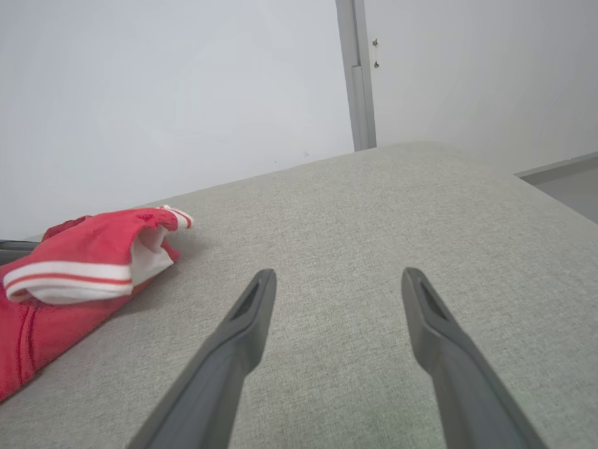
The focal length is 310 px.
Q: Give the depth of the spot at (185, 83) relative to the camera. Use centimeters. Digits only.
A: 51.8
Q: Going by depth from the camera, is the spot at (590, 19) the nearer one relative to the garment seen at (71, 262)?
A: no
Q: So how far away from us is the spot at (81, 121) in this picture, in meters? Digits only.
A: 0.519
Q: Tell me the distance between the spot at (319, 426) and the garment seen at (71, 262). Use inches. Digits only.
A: 7.5
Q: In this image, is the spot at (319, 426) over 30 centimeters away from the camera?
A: no
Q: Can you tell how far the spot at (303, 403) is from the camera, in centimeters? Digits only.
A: 17.7
